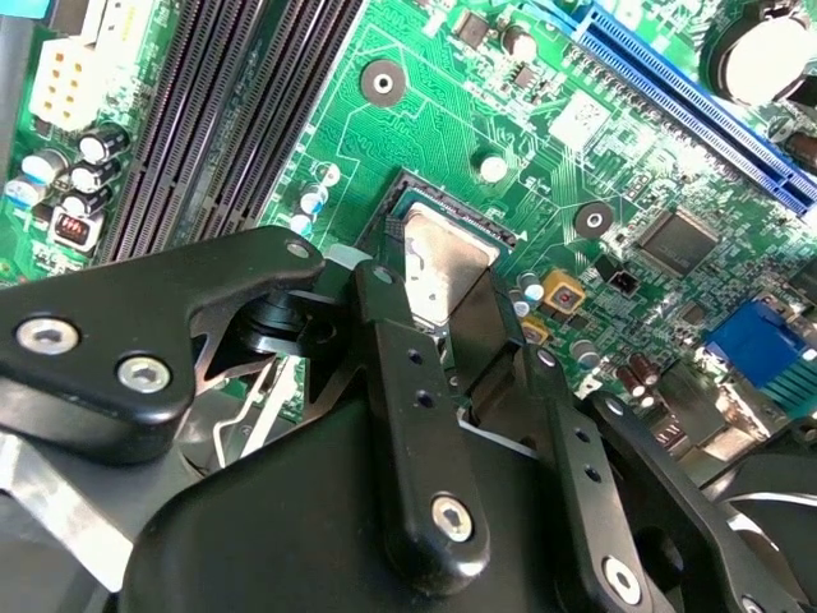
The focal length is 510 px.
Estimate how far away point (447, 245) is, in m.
0.15
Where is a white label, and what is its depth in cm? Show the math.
Location: (585, 115)
Opposite edges: (565, 111), (594, 134)
Apparent span = √((594 − 565)² + (134 − 111)²) = 37 px
Actual span ≈ 1.1 cm
Depth = focal length × actual span / apparent span = 510 × 1.1 / 37 = 15.2 cm
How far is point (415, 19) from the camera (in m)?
0.12
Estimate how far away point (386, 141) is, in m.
0.14
